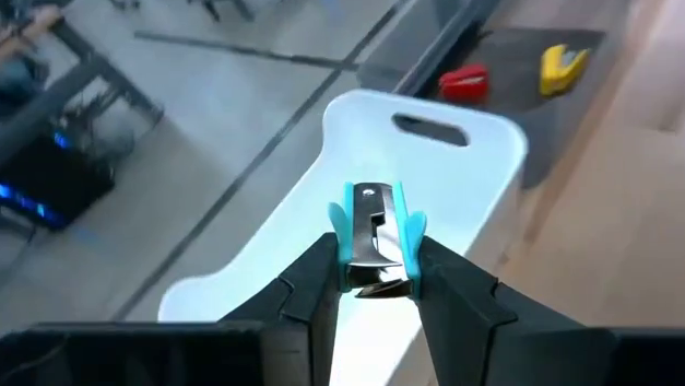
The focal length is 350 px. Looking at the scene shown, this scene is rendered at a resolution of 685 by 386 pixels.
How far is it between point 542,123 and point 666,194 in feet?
0.30

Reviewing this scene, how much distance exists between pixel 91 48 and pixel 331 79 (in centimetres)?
150.8

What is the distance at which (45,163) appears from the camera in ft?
6.85

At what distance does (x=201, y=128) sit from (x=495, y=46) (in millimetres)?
2261

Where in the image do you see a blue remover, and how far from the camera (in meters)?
(373,240), 0.099 meters

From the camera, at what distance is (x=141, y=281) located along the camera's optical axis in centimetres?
166.5

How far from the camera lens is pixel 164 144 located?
7.810 ft

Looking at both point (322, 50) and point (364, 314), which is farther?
point (322, 50)

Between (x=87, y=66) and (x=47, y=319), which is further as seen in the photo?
(x=87, y=66)

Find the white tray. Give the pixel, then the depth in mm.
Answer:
[452, 177], 240 mm

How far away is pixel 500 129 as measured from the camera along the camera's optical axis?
183 millimetres

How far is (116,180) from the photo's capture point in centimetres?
234.8

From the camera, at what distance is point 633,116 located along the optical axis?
0.24 meters

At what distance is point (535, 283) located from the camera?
206 millimetres

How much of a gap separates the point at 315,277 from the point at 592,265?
7.73 inches

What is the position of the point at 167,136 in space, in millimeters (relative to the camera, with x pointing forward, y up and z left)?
(2434, 391, 1202)

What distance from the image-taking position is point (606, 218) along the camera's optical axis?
21.2 centimetres

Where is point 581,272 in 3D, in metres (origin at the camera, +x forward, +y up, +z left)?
(0.201, -0.046, -0.138)

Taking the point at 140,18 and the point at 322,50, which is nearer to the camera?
the point at 322,50
